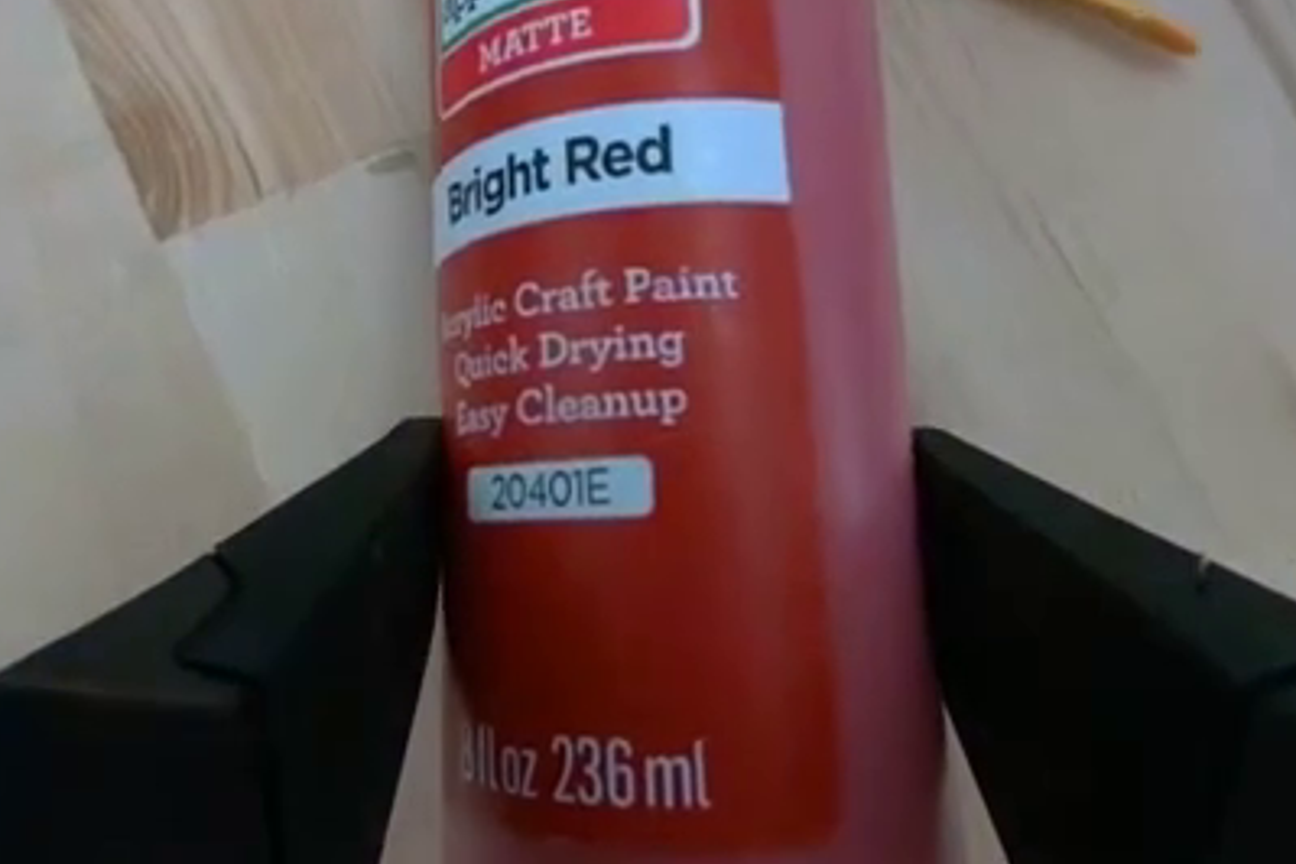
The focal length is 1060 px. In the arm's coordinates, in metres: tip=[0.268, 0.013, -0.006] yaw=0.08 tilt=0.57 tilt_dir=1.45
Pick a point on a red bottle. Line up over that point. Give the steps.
Red bottle: at (690, 680)
Where the gripper would land: (675, 471)
Error right in the image ≈ -0.005 m
Error up in the image ≈ -0.017 m
Image right, in the arm's axes = (cos(yaw), sin(yaw)) = (cos(0.08), sin(0.08)) = (0.997, 0.080)
Image up, in the arm's axes = (-sin(yaw), cos(yaw)) = (-0.080, 0.997)
Move = error right × image right + error up × image up = -0.005 × (0.997, 0.080) + (-0.017) × (-0.080, 0.997) = (-0.004, -0.017) m
New position = tip + move = (0.268, 0.013) + (-0.004, -0.017) = (0.264, -0.004) m
Length of the move = √((-0.004)² + (-0.017)²) = 0.017 m
Already lined up (within 0.02 m)? 0.017 < 0.02, so yes
